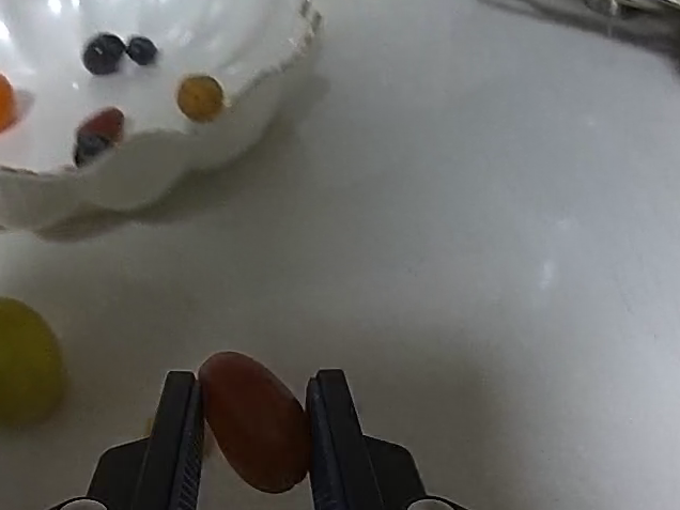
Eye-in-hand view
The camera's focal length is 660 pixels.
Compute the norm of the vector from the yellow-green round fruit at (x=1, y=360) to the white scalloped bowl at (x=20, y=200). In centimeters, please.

Roughly 7.5cm

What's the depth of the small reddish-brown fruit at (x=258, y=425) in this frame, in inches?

Roughly 4.3in

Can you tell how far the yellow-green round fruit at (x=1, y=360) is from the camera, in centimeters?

Roughly 20.9cm

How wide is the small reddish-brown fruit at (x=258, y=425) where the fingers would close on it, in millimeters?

Roughly 17mm

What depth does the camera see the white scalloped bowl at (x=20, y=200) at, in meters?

Roughly 0.259m

